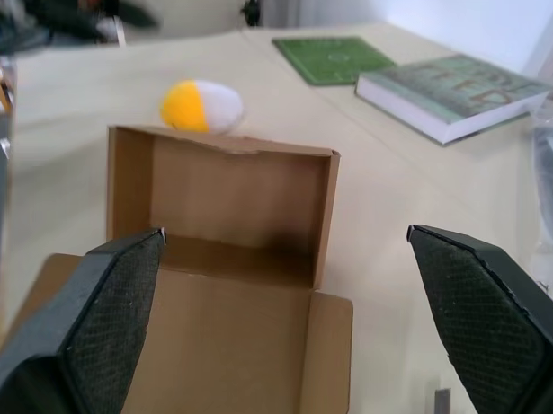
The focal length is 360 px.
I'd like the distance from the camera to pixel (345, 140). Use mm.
427 mm

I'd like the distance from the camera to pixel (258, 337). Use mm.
214 mm

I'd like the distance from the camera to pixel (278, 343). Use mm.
211 mm

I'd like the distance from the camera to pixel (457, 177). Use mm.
384 mm

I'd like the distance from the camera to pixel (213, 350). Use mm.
208 mm

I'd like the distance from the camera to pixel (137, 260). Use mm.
82 mm

